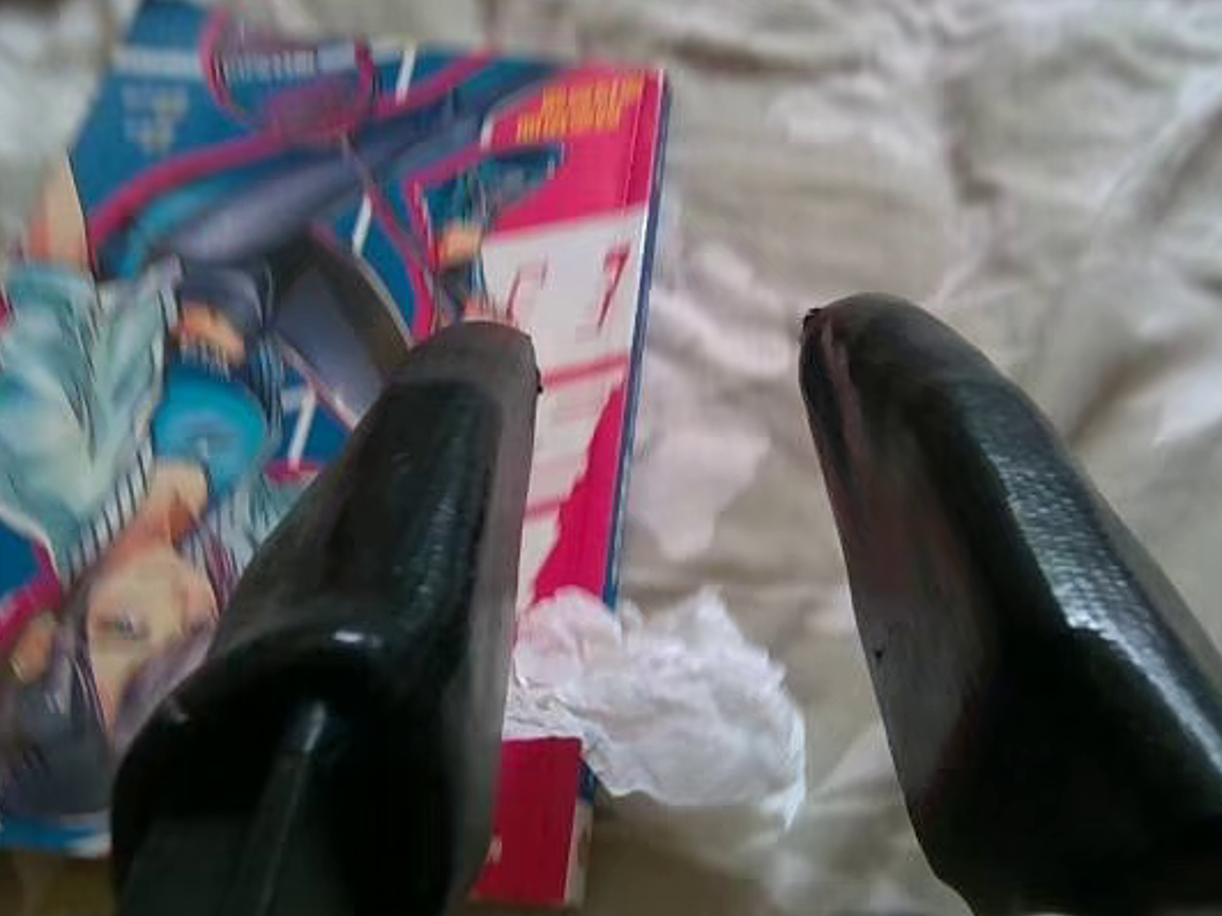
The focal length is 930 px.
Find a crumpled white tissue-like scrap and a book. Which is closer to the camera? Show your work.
Crumpled white tissue-like scrap: at (661, 703), depth: about 17.8 cm
Book: at (261, 378), depth: about 20.9 cm
Depths: 17.8 < 20.9
Answer: crumpled white tissue-like scrap
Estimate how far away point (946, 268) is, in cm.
25.0
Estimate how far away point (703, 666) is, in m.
0.182
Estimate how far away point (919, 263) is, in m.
0.251
